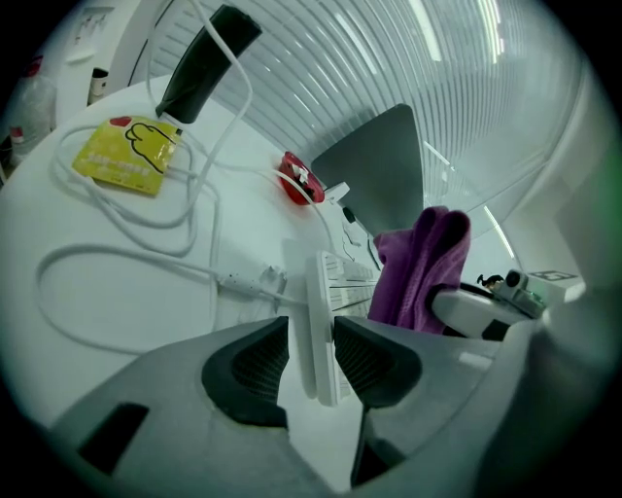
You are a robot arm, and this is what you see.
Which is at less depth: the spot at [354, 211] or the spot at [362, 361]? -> The spot at [362, 361]
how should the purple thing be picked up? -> pinch a fold gently and lift
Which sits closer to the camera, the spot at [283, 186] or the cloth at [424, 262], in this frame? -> The cloth at [424, 262]
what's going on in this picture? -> a gripper with black fingers is over a white table holding a white keyboard, a loose white cable, a yellow packet and a small red item, with a folded purple cloth off to the right.
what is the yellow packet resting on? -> the white table
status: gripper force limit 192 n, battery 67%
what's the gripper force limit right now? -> 192 n
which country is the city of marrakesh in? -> morocco
